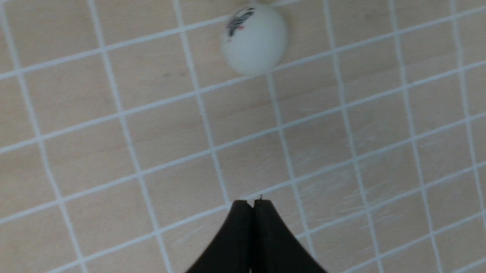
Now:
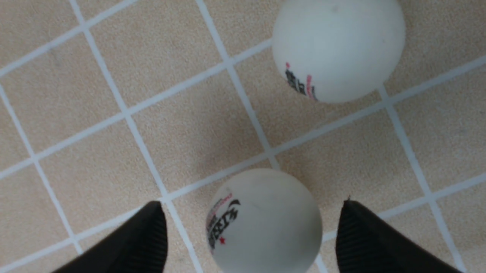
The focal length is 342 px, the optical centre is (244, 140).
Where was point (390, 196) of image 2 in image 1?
[309, 48]
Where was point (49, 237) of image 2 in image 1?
[77, 48]
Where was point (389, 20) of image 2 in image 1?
out of view
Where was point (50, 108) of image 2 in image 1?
out of view
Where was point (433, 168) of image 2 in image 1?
[331, 36]
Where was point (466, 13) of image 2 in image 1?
out of view
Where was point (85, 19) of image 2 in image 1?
out of view
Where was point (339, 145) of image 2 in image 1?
[285, 14]
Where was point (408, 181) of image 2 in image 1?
[318, 41]
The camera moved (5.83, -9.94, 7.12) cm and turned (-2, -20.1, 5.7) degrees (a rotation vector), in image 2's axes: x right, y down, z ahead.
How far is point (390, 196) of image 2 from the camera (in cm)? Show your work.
Match in image 1: (309, 48)
Lens distortion: small
Without the rotation = (309, 48) rotated by (2, 20.1, -5.7) degrees = (437, 8)
Shift in y = 8 − 196 = -188 px
Pixels from centre = 8 − 140 = -132 px
Depth = (focal length × move down − pixels from centre × move ahead) / shift = (342 × (-9.94) − (-132) × 7.12) / (-188) = (-3399.48 − (-939.84)) / (-188) = -2459.64 / (-188) = 13.1 cm
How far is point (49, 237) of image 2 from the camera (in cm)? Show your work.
Match in image 1: (77, 48)
Lens distortion: small
Without the rotation = (77, 48) rotated by (2, 20.1, -5.7) degrees = (200, 55)
Shift in y = 55 − 237 = -182 px
Pixels from centre = 55 − 140 = -85 px
Depth = (focal length × move down − pixels from centre × move ahead) / shift = (342 × (-9.94) − (-85) × 7.12) / (-182) = (-3399.48 − (-605.2)) / (-182) = -2794.28 / (-182) = 15.4 cm
